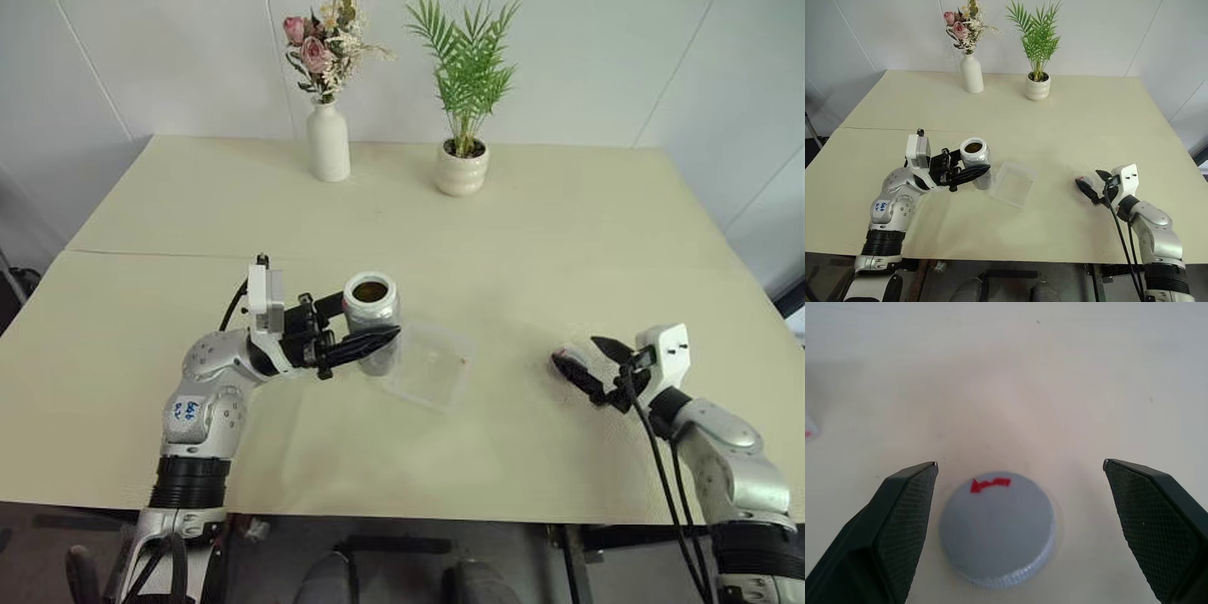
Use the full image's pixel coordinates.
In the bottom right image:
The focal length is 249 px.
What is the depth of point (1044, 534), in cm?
9.7
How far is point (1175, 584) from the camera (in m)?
0.062
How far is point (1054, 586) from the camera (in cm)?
8.6
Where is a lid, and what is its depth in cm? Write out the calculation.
Position in the image: (997, 528)
Edges: (938, 529), (1054, 529)
Apparent size = 1054 - 938 = 116 px
Real size ≈ 4.7 cm
Distance from the camera = focal length * real size / apparent size = 249 * 4.7 / 116 = 10.1 cm
